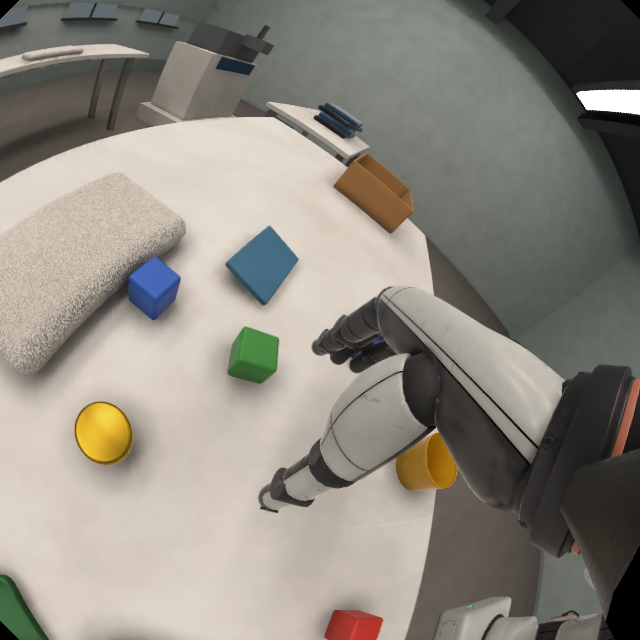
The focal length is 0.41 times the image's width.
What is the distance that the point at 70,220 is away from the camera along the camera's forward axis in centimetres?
21.6

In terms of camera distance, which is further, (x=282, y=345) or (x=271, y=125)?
(x=271, y=125)

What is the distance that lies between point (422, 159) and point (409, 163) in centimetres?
25.9

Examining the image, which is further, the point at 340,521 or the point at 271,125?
the point at 271,125

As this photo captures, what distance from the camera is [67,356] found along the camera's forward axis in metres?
0.20

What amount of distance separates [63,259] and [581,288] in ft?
25.25

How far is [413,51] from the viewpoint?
259.9 cm

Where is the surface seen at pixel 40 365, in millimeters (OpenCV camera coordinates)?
(-282, 46, 156)

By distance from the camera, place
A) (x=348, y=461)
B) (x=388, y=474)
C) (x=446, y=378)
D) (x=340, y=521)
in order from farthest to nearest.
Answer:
1. (x=388, y=474)
2. (x=340, y=521)
3. (x=348, y=461)
4. (x=446, y=378)

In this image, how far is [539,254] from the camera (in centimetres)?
416.2

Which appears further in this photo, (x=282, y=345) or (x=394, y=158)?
(x=394, y=158)

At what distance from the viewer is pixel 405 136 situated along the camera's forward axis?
12.276 feet

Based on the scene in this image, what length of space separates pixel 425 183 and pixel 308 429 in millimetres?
5106

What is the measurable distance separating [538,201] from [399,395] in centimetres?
592.2

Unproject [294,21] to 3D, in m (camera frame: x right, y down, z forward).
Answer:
(-0.466, -5.457, 2.568)

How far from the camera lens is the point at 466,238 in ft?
15.11

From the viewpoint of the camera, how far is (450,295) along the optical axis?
3758 mm

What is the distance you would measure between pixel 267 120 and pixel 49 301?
48.36 inches

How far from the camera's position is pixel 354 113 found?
3.70m

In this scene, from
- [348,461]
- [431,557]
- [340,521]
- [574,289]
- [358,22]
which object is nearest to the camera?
[348,461]

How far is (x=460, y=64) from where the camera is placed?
8.173ft

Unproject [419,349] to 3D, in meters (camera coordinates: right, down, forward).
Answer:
(0.043, 0.013, 0.107)

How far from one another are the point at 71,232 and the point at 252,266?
278 mm
